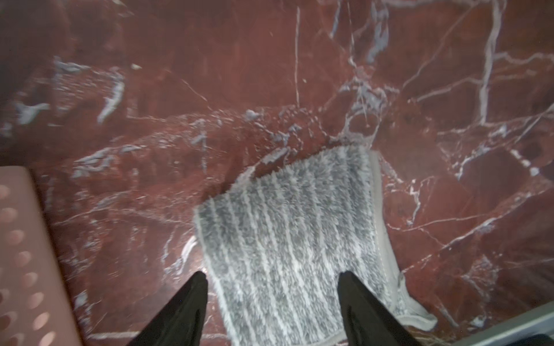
Does the grey cloth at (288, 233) lie closer than 4 inches to the tips of the claw? Yes
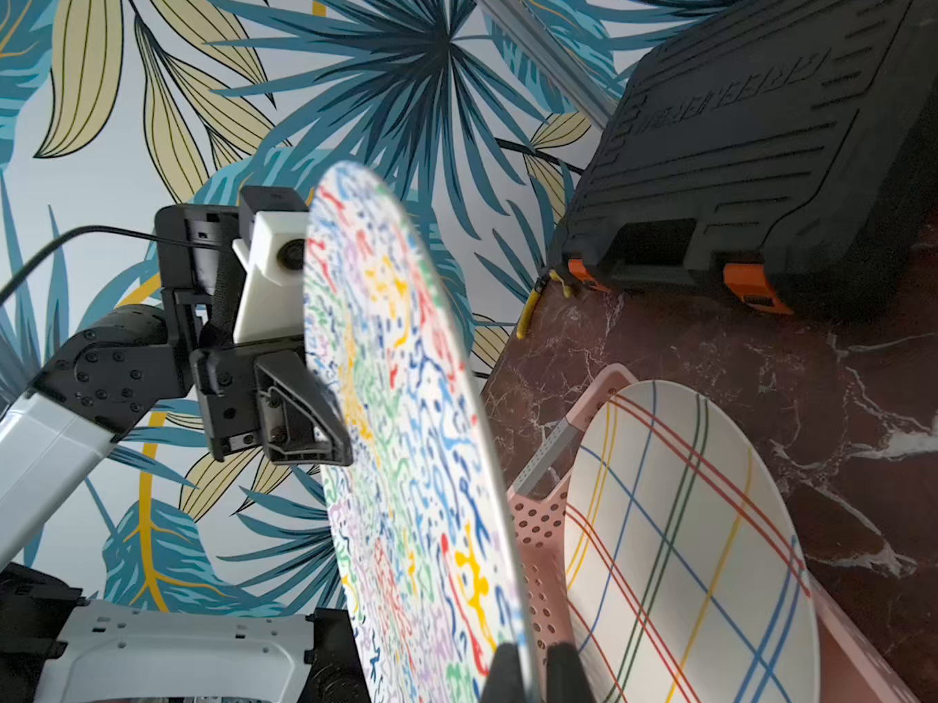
Does the black tool case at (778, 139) lie closer than 6 inches to the tips of the claw? No
